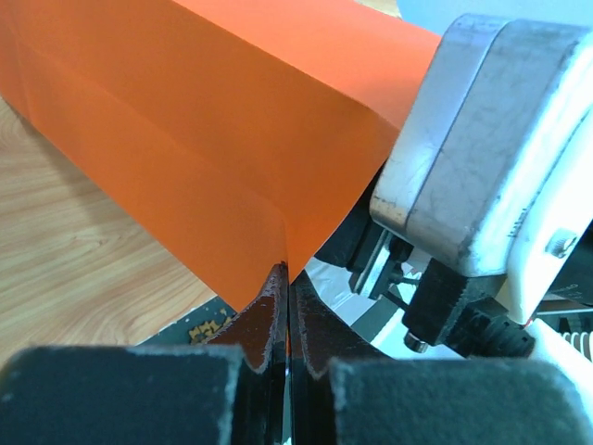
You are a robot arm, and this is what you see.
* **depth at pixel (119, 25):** 152 mm
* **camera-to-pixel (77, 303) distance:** 272 mm
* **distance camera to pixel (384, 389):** 32 mm
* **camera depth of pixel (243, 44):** 116 mm
